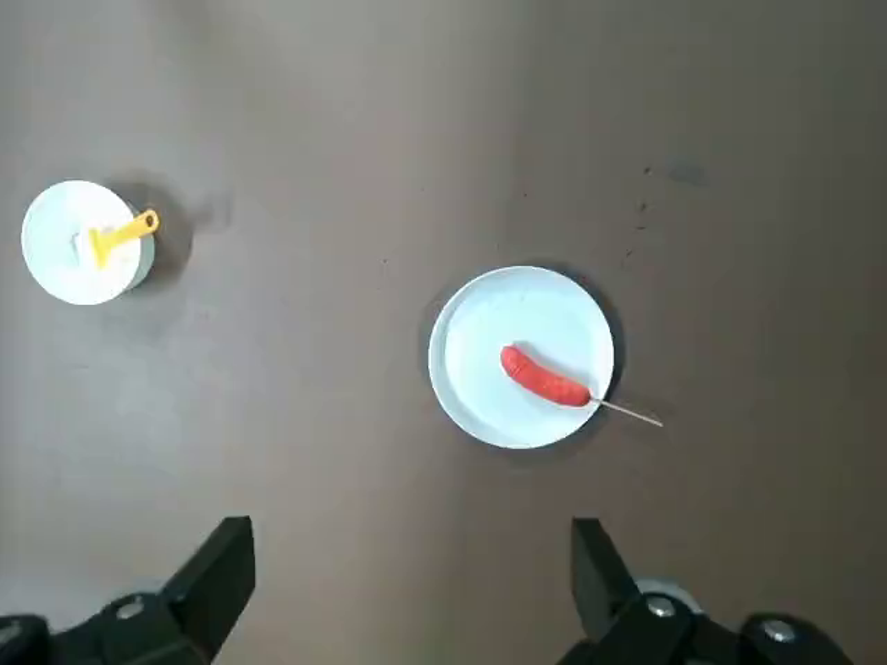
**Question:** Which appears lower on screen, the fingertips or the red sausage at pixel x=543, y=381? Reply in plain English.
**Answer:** The fingertips are lower in the picture.

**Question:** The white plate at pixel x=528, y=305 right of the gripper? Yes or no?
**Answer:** Yes.

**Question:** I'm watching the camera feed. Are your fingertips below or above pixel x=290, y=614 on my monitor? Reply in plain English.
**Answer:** In the picture, the fingertips are above pixel x=290, y=614.

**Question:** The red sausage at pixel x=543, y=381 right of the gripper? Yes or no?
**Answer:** Yes.

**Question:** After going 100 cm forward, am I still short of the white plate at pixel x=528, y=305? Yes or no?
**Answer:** No.

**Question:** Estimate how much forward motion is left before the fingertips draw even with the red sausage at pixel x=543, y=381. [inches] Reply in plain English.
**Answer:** Ignoring sideways offset, the red sausage at pixel x=543, y=381 is ahead of the fingertips along the approach axis by 14 in.

